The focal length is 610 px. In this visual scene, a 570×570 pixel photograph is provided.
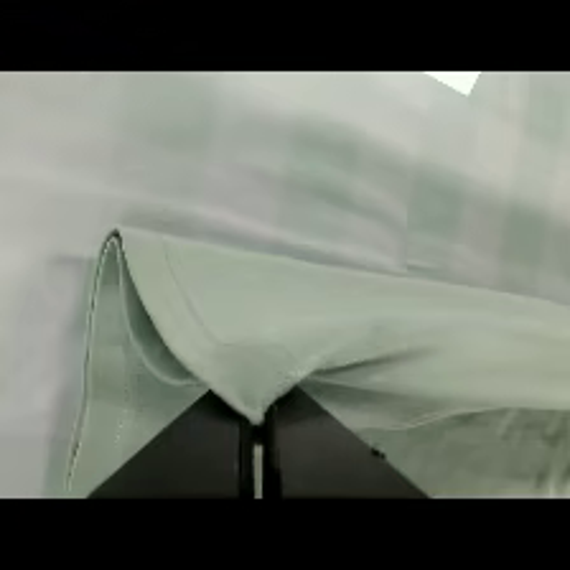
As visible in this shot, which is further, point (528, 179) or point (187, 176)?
point (528, 179)

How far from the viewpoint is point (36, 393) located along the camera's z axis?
0.717 ft

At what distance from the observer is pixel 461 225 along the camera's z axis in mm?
332

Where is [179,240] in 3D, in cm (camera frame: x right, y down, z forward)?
(-3.4, -2.2, 24.4)

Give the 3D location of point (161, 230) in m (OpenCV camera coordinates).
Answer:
(-0.041, -0.025, 0.240)

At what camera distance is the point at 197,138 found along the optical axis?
0.810 feet

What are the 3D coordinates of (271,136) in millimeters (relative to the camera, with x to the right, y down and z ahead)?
(2, -69, 265)

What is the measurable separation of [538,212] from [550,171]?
27 millimetres

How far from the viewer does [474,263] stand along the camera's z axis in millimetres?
339

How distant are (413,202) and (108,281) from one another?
6.42 inches

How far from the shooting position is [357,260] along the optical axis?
29.4cm

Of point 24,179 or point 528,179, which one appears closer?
point 24,179

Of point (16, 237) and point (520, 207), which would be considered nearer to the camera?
point (16, 237)

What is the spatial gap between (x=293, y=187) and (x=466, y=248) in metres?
0.118

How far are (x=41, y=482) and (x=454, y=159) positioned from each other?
0.827ft

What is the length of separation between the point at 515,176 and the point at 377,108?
10.8 centimetres

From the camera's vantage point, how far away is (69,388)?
0.225 metres

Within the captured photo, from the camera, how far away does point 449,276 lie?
12.96 inches

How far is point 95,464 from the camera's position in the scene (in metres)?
0.228

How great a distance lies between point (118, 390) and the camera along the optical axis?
230 mm

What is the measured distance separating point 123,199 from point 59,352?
0.062 meters
